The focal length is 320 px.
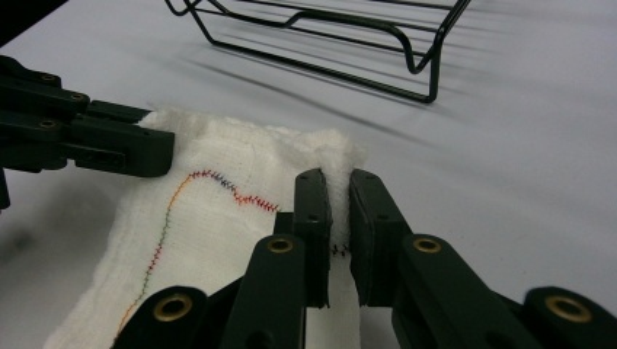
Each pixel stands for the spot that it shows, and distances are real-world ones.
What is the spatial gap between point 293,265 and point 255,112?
0.531 ft

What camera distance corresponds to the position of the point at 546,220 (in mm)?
127

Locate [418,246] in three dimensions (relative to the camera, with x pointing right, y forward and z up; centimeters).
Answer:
(2.4, 6.8, -1.6)

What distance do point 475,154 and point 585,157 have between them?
0.043 meters

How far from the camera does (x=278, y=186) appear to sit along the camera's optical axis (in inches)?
4.75

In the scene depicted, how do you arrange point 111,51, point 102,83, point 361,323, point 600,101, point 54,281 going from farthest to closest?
point 111,51 → point 102,83 → point 54,281 → point 600,101 → point 361,323

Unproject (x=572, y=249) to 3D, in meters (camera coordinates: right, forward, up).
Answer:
(0.100, 0.119, -0.028)

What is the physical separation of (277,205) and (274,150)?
0.023 metres

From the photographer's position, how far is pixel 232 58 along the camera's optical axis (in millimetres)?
253

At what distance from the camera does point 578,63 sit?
0.163 metres

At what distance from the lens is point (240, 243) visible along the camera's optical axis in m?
0.124

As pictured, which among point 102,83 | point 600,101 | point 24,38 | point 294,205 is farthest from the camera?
point 24,38

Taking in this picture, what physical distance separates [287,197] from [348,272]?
0.037 m

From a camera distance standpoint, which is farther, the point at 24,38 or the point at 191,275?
the point at 24,38

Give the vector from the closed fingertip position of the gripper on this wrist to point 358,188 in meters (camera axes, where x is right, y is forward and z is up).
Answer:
(0.006, -0.020, 0.002)

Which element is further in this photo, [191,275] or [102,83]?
[102,83]

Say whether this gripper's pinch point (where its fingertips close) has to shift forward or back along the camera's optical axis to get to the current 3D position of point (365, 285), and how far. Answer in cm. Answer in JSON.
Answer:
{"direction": "back", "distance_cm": 3.4}

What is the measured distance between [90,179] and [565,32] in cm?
31.0

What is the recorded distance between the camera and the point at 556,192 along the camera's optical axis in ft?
0.431

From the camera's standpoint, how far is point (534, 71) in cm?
16.8

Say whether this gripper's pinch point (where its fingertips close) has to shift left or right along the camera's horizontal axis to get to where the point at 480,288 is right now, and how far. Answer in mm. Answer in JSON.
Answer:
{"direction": "right", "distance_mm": 21}

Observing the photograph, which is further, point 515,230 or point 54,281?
point 54,281

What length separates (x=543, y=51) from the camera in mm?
173

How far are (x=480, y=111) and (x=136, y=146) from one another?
0.546 ft

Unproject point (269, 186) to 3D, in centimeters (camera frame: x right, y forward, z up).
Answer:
(-1.5, 12.3, -0.5)

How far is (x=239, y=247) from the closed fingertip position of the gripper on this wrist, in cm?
4.4

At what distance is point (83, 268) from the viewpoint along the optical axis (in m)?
0.178
